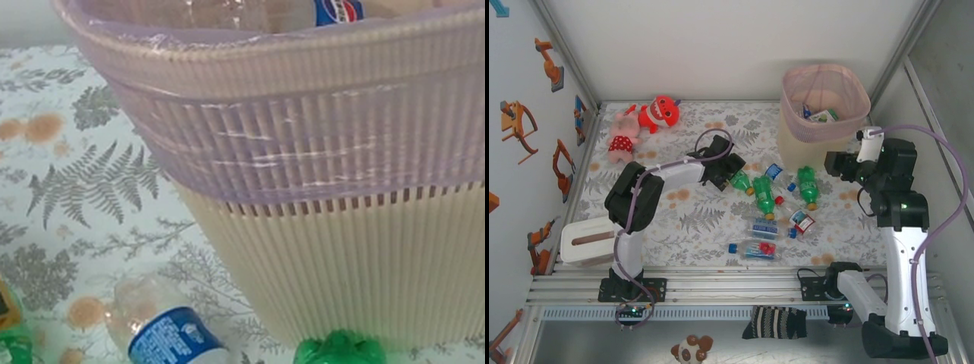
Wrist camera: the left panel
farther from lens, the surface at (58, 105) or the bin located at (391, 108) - the surface at (58, 105)
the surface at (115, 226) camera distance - 541 mm
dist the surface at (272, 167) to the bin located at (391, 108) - 53 mm
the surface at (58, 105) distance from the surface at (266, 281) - 402 mm
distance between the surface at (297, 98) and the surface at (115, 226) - 370 mm
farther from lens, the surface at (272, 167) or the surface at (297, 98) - the surface at (272, 167)
